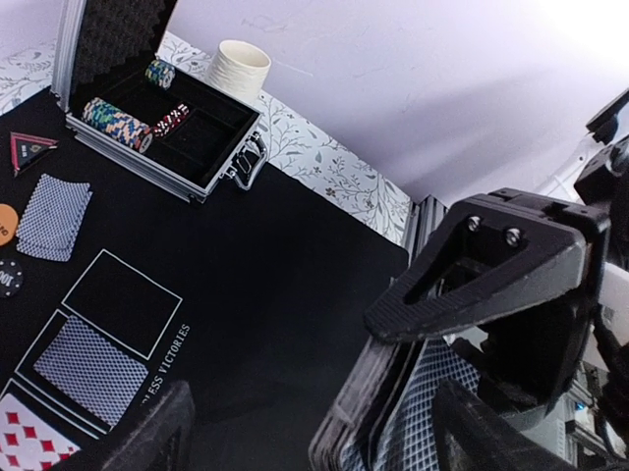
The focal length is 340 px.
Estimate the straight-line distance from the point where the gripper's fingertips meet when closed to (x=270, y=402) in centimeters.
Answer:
22.6

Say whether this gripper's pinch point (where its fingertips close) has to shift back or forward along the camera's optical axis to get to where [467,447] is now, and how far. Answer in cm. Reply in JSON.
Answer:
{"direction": "back", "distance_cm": 3.0}

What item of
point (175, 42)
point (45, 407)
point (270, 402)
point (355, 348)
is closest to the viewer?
point (45, 407)

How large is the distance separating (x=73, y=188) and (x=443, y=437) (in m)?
0.38

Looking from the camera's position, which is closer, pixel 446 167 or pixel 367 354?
pixel 367 354

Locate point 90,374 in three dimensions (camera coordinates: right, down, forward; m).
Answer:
(-0.183, 0.119, 0.219)

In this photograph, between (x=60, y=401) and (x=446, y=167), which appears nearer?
(x=60, y=401)

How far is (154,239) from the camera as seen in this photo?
12.68 inches

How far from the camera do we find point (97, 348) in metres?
0.23

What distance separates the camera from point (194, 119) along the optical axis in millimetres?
445

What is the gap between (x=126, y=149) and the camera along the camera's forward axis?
32.6 centimetres

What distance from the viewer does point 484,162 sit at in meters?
0.60

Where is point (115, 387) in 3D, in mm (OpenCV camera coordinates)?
(-163, 129, 225)

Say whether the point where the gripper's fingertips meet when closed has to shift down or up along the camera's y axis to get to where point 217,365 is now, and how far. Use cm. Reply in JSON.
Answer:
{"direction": "down", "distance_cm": 7.2}

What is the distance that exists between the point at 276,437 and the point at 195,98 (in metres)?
0.46

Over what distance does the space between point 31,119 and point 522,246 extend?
497 mm

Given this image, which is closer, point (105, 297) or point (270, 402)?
point (105, 297)

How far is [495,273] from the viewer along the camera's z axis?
0.10 metres

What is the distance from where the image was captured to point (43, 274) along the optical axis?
0.783 ft

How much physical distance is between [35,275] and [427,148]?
2.166 ft

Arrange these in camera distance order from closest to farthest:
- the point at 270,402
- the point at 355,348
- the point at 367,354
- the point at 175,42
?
1. the point at 367,354
2. the point at 270,402
3. the point at 355,348
4. the point at 175,42

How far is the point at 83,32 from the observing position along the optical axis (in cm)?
24.2

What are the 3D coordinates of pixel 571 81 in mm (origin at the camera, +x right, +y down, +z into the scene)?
(473, -273, 441)

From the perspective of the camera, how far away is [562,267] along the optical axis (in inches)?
3.48

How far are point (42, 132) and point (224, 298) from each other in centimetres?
30.7

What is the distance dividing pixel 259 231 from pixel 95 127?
0.24m

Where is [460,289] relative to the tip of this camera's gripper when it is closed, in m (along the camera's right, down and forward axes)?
(0.048, -0.033, 0.007)
